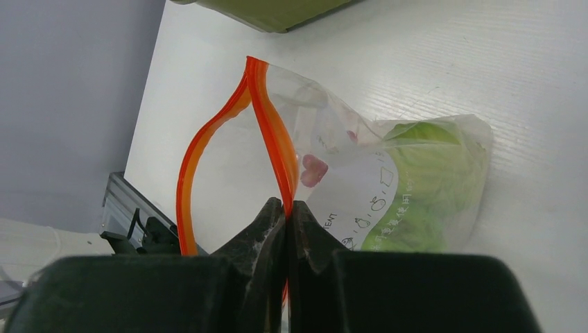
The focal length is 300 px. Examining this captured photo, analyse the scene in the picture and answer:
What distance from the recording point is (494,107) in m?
0.290

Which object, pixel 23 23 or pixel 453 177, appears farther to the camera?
pixel 23 23

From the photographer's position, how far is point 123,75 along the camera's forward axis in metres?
0.609

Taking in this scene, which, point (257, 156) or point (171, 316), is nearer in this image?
point (171, 316)

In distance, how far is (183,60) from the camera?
1.814 ft

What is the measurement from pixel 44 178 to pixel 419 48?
694 millimetres

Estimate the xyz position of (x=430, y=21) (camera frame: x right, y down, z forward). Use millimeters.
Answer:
(152, -156, 323)

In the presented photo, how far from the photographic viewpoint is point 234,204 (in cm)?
47.4

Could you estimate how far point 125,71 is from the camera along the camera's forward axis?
0.609 metres

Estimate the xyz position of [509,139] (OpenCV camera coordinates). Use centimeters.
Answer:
(20.9, -2.4, 28.3)

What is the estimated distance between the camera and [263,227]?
0.102 metres

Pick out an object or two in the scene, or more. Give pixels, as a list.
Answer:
- zipper (272, 132)
- bag (415, 173)

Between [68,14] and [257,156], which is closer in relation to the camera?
[257,156]

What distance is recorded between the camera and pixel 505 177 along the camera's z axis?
0.933 ft

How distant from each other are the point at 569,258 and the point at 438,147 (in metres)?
0.143

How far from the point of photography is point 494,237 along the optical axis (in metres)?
0.288

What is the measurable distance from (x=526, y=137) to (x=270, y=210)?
0.279 metres

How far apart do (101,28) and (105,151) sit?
25.1 cm
